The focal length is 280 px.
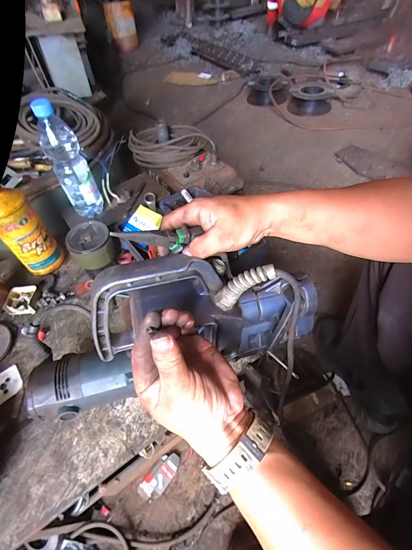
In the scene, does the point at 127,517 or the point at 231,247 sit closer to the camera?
the point at 231,247

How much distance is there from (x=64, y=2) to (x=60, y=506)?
2017mm

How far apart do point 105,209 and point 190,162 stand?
0.335 meters

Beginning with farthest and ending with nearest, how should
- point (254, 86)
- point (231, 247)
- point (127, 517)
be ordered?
point (254, 86) → point (127, 517) → point (231, 247)

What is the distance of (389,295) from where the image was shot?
1.459 feet

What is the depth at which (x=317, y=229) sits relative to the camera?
34.7 cm

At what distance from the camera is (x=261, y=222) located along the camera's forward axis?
0.333 metres

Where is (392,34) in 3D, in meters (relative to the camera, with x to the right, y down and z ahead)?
(1.308, -1.688, 1.997)

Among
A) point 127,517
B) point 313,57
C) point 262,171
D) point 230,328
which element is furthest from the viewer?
point 313,57

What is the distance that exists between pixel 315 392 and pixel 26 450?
23.61 inches

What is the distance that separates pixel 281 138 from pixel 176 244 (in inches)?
54.05

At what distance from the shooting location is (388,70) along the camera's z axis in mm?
1793

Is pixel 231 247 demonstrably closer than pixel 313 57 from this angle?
Yes

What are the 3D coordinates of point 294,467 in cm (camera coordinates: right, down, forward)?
(8.0, 17.3, 25.6)

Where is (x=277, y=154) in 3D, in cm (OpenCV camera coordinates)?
(34.4, -57.9, 137.2)

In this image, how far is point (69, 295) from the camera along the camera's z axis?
0.611 m

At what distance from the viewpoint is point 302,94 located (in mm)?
1576

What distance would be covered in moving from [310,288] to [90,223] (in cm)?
44.7

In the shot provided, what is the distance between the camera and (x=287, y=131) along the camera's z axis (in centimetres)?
150.8

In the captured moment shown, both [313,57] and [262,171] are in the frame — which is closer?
[262,171]

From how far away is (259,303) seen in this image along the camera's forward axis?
16.18 inches

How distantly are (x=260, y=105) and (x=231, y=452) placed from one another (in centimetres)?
191.2

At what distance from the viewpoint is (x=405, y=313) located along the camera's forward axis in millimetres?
427
